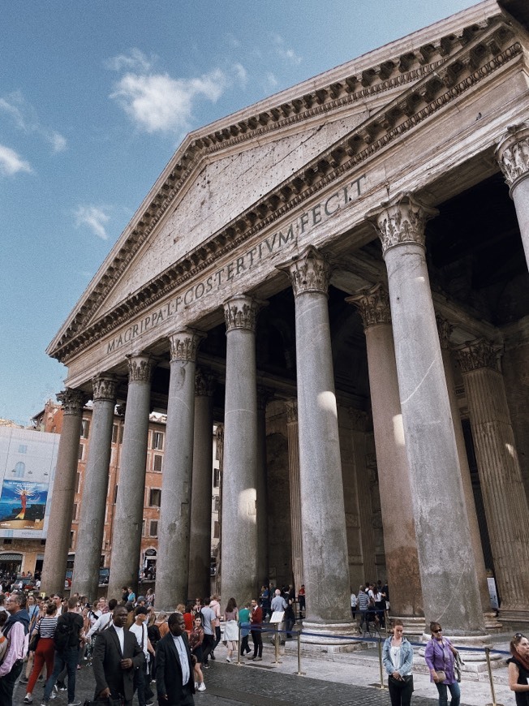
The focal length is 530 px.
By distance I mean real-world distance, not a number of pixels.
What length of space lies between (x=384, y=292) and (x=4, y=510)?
31.1 metres

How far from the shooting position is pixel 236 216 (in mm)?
12586

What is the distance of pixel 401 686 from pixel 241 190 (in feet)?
37.6

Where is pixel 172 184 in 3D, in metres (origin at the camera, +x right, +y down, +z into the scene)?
(-2.76, -5.05, 15.91)

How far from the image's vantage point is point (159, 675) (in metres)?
4.05

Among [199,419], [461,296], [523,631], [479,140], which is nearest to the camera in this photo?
[479,140]

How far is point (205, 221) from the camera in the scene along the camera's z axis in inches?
571

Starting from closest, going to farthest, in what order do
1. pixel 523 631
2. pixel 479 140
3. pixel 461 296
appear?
pixel 479 140
pixel 523 631
pixel 461 296

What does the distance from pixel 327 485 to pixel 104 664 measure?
18.1ft

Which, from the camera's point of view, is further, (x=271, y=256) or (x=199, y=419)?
(x=199, y=419)

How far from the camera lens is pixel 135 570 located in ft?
44.6

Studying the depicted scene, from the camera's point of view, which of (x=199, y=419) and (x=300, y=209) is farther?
(x=199, y=419)

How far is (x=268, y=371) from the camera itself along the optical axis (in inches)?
693

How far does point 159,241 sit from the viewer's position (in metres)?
16.3

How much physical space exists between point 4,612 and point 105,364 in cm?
1264

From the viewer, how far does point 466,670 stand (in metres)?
6.38

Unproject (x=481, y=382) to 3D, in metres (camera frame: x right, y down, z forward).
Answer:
(5.65, 0.77, 13.80)

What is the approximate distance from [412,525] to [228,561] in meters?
3.62

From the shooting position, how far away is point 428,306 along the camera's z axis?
341 inches

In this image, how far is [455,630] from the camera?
686 cm

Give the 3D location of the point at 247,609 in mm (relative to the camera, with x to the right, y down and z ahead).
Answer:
(-293, 4509, 9336)

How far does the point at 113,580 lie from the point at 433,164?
1190cm

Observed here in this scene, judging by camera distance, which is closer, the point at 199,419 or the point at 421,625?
the point at 421,625
